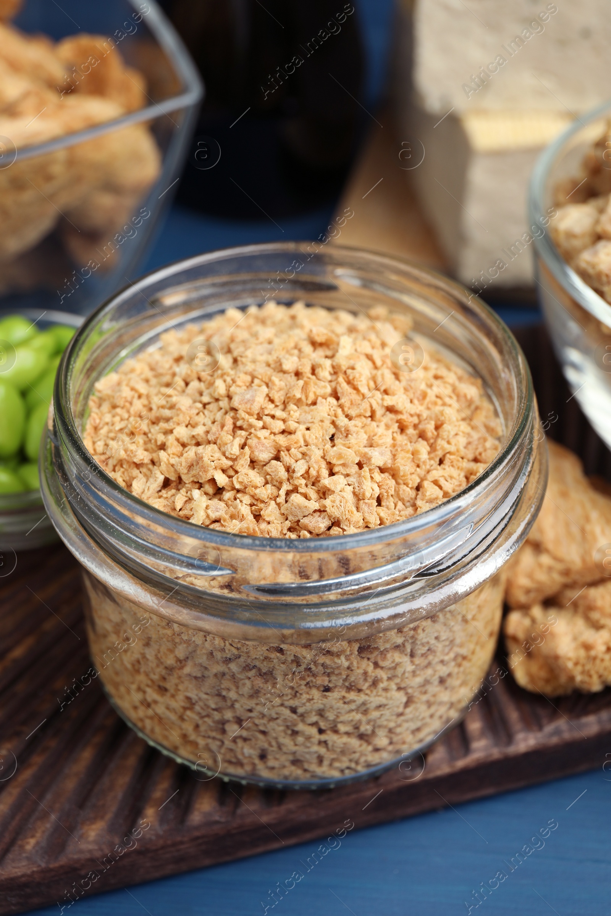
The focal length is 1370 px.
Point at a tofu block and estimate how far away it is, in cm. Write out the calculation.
Position in the image: (481, 188)
Endpoints: (472, 111), (494, 287)
Size in the image = sqrt((494 - 472)^2 + (287 - 111)^2) = 177 px
True size: about 4.8 cm
Distance from the camera = focal length * true size / size in the image = 1370 * 4.8 / 177 = 37.2 cm
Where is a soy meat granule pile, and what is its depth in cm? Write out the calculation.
Position in the image: (293, 423)
Endpoints: (88, 423), (498, 427)
Size in the image = sqrt((498 - 88)^2 + (427 - 423)^2) = 410 px
True size: about 7.1 cm
Distance from the camera = focal length * true size / size in the image = 1370 * 7.1 / 410 = 23.7 cm
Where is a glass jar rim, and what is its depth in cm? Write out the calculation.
Position in the image: (299, 542)
Endpoints: (58, 418), (530, 399)
Size in the image = sqrt((530 - 58)^2 + (418 - 399)^2) = 472 px
True size: about 7.9 cm
Distance from the camera = focal length * true size / size in the image = 1370 * 7.9 / 472 = 22.9 cm
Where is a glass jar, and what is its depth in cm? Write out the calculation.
Position in the image: (294, 602)
Endpoints: (279, 785), (309, 246)
Size in the image = sqrt((309 - 279)^2 + (785 - 246)^2) = 540 px
True size: about 9.2 cm
Distance from the camera = focal length * true size / size in the image = 1370 * 9.2 / 540 = 23.3 cm
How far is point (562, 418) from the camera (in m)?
0.316
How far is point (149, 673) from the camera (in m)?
0.240
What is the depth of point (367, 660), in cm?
22.7
